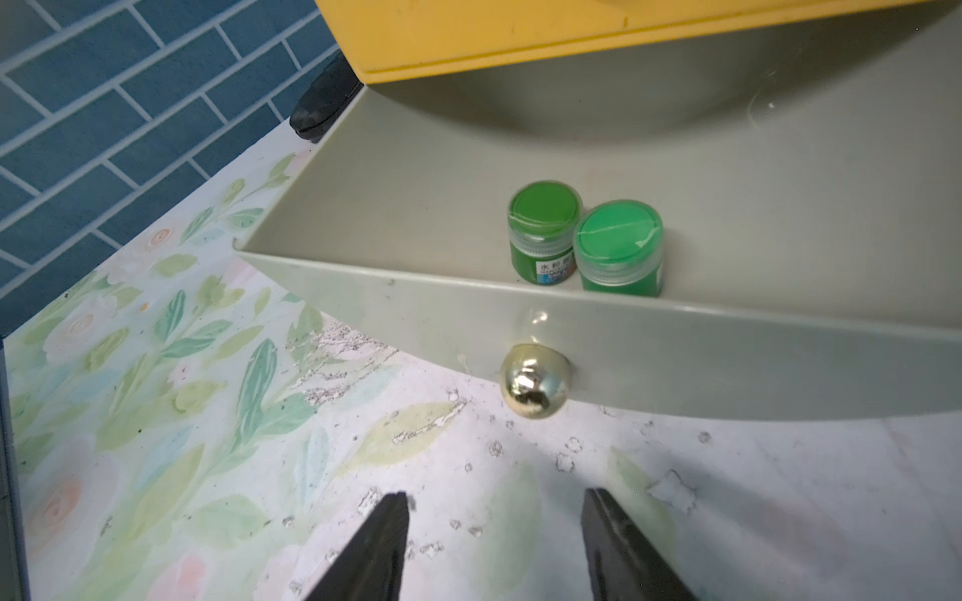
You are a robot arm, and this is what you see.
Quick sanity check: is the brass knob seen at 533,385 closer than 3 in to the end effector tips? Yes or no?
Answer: yes
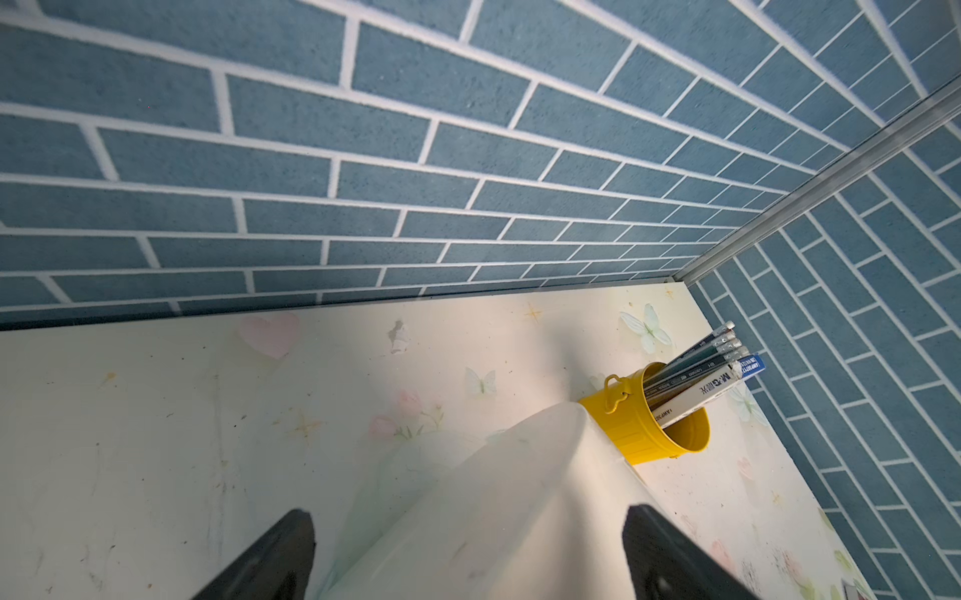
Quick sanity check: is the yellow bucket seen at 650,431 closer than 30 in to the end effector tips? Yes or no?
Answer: yes
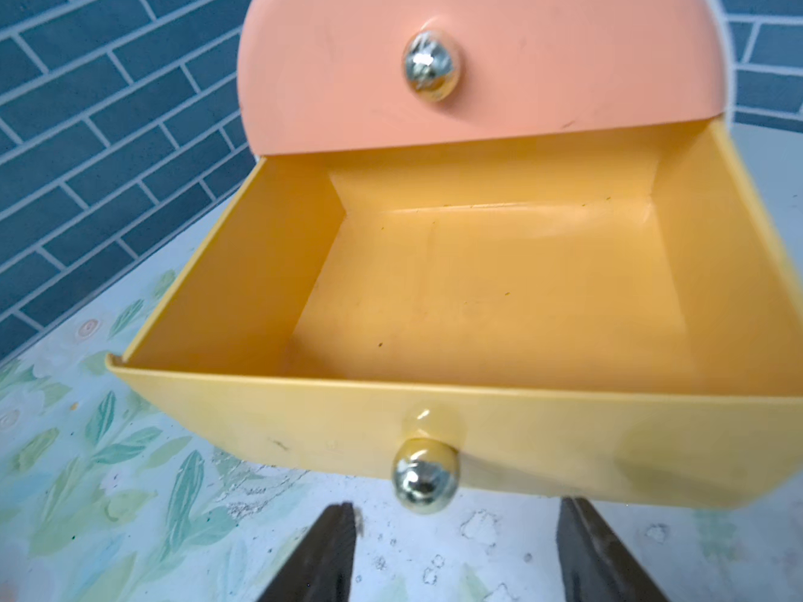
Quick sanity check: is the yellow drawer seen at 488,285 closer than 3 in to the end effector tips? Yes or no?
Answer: no
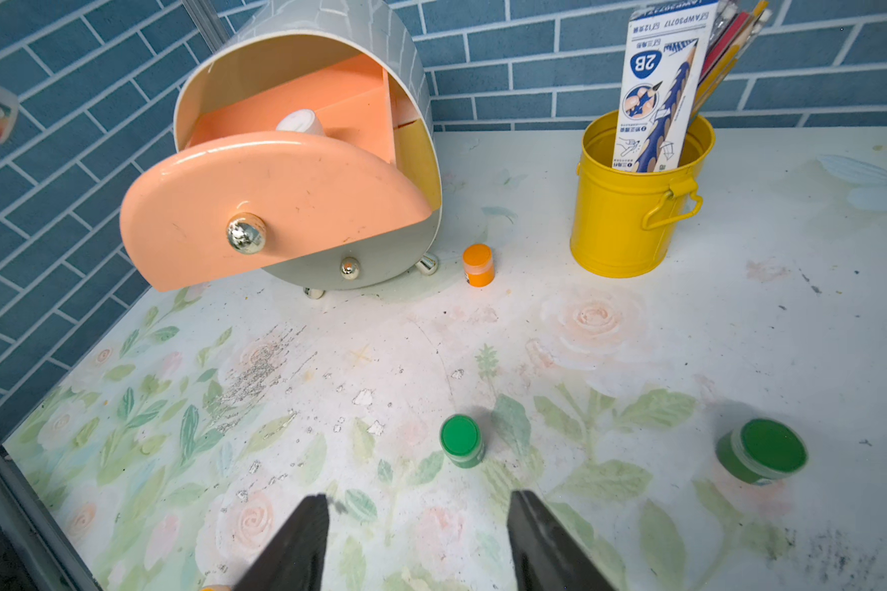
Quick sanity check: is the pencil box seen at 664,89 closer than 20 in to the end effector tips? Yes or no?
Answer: yes
